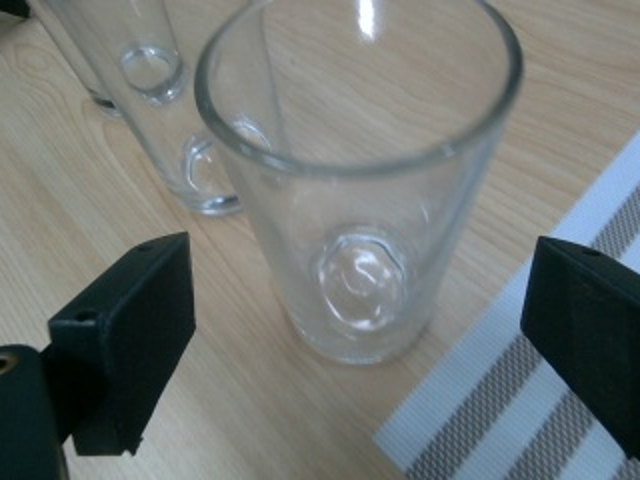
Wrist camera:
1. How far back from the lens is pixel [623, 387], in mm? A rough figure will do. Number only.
71
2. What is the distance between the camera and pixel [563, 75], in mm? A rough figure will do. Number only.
236
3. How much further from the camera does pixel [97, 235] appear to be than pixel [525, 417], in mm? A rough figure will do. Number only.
58
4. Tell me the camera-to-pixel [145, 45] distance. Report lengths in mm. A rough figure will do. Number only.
127
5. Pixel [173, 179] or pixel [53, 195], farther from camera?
pixel [53, 195]
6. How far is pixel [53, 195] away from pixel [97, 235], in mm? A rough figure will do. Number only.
42
